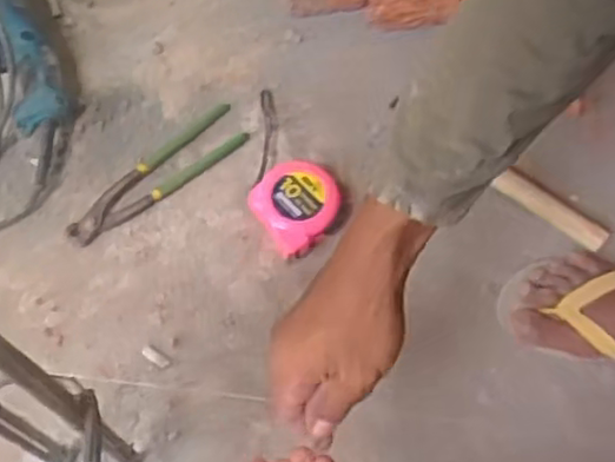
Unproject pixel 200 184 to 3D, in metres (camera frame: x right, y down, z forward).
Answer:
(-0.114, -0.050, 0.840)

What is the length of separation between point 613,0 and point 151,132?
0.559 metres

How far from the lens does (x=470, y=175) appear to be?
452 mm

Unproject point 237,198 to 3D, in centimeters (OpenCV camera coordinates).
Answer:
(-7.4, -3.4, 83.5)

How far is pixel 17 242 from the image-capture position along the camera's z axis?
792mm

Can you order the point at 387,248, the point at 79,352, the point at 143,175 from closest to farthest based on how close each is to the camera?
the point at 387,248
the point at 79,352
the point at 143,175

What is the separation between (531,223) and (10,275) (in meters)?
0.545

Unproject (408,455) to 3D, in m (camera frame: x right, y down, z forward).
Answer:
(0.092, 0.208, 0.754)

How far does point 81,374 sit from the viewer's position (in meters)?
0.750

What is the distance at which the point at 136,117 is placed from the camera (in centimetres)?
86.7

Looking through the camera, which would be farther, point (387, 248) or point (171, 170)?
point (171, 170)

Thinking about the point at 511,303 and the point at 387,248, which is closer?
the point at 387,248

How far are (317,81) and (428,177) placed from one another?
1.612 feet

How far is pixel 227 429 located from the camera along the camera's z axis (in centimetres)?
73.4

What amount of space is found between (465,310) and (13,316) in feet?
1.477

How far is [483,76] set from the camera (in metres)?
0.424

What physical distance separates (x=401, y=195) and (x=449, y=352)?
381 millimetres

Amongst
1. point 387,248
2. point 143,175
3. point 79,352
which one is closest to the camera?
point 387,248

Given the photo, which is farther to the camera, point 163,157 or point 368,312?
point 163,157

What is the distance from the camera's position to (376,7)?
3.039ft

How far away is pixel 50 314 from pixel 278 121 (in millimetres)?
324

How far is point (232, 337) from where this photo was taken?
77.3 centimetres

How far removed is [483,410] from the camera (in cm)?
76.9
